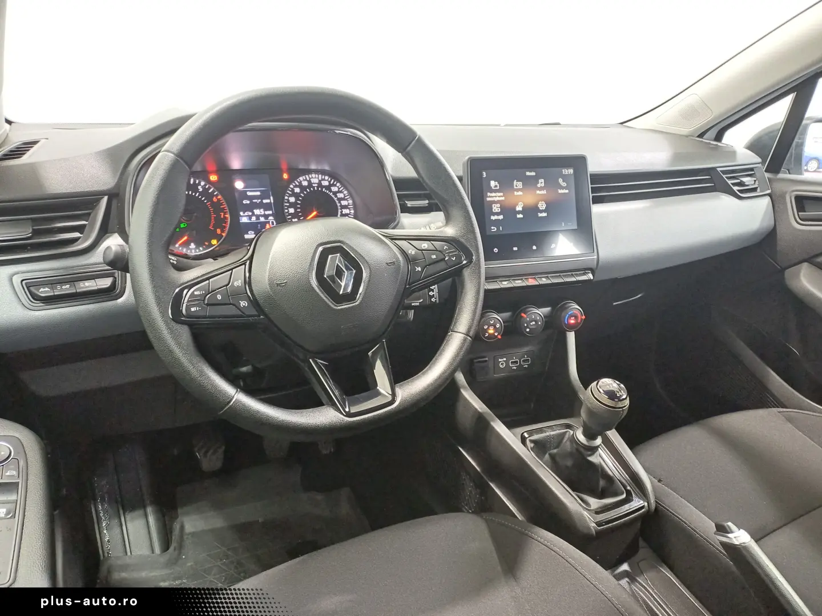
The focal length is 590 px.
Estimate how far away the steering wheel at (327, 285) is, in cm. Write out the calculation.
Opposite edges: (128, 263), (483, 263)
Physical size ~ 37.7 cm
Size in pixels = 483 - 128 = 355 px
Distance from the camera = focal length * physical size / size in pixels = 590 * 37.7 / 355 = 62.7 cm
